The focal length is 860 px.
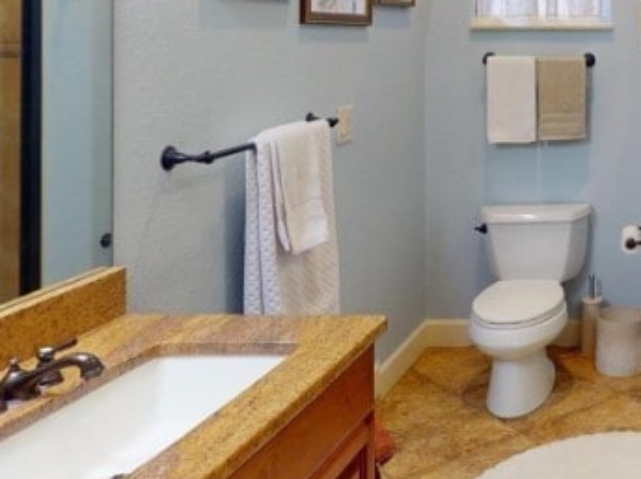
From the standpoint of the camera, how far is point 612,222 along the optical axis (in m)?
3.73

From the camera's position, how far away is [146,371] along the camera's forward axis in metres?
1.49

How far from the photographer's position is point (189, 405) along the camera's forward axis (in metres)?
1.49

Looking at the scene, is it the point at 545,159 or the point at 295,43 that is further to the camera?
the point at 545,159

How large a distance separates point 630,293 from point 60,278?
284 centimetres

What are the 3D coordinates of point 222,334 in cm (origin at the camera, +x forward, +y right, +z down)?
(156, -17, 17)

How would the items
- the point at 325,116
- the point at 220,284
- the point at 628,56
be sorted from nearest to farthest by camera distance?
the point at 220,284
the point at 325,116
the point at 628,56

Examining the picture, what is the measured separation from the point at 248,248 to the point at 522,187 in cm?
201

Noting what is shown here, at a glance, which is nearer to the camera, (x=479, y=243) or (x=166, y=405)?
(x=166, y=405)

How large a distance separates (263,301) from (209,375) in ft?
1.99

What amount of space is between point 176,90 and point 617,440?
6.28 feet

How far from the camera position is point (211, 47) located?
6.71ft

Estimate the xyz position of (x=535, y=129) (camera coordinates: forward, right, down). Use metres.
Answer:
(3.60, 0.92, -0.47)

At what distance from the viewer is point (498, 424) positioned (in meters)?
3.06

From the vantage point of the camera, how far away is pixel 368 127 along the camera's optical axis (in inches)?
122

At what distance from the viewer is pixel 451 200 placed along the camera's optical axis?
3837 mm

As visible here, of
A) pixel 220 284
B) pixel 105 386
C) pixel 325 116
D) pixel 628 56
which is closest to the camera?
pixel 105 386

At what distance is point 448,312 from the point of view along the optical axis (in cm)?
393

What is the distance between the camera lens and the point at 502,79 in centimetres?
358

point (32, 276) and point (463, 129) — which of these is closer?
point (32, 276)

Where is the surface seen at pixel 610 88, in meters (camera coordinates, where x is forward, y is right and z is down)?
(3.64, 1.26, -0.65)

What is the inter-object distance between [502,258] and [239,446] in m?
2.63

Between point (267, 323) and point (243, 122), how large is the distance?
75 centimetres
